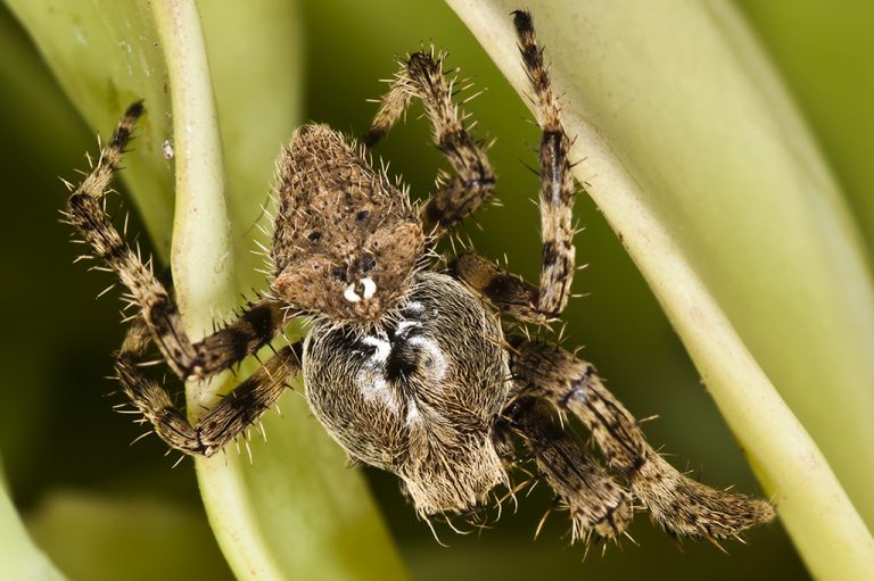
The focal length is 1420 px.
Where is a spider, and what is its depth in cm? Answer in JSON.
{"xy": [414, 330], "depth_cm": 3.6}
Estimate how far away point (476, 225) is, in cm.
3.7
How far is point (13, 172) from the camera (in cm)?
3.5
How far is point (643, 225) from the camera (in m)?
0.028
